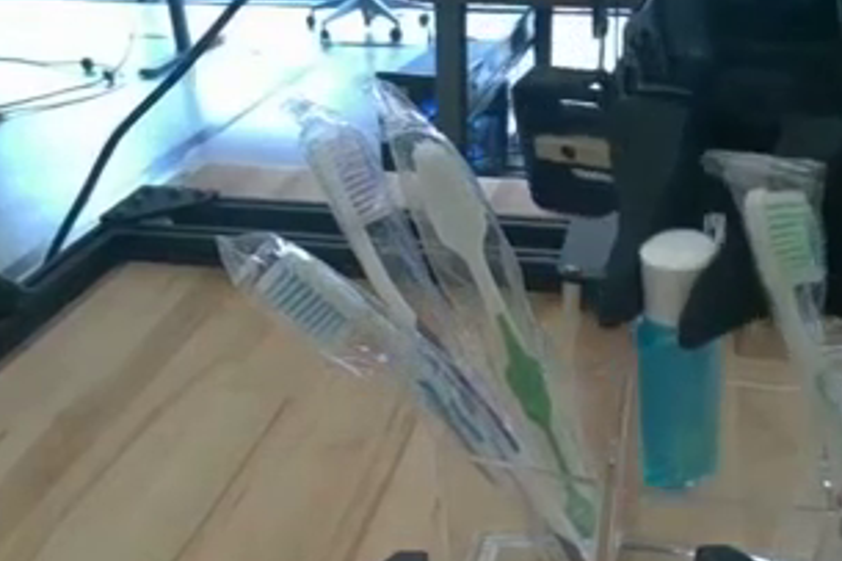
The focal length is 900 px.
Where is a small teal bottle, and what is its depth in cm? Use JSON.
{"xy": [677, 371], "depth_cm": 28.1}
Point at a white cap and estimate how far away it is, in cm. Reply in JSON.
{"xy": [677, 252], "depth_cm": 26.0}
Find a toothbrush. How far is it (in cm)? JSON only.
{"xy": [456, 211], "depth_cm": 23.0}
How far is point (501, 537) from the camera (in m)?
0.37
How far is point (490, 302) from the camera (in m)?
0.25
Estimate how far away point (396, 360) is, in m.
0.26
